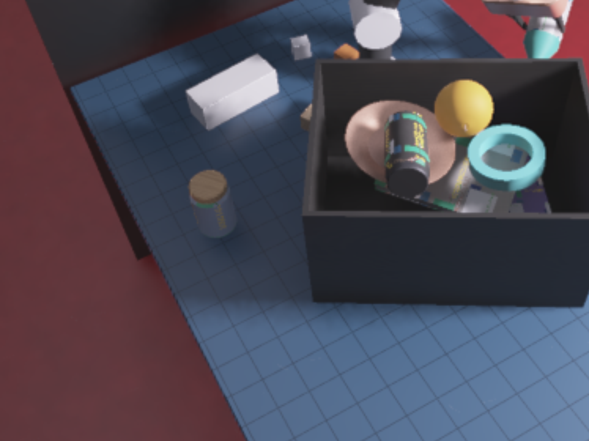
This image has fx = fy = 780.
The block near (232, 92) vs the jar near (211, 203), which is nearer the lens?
The jar
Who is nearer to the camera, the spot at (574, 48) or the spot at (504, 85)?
The spot at (504, 85)
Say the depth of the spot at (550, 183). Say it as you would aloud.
Four feet
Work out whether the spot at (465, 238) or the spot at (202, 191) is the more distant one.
The spot at (202, 191)
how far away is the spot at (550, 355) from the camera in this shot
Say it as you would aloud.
Four feet
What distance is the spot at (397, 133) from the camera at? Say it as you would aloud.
Four feet
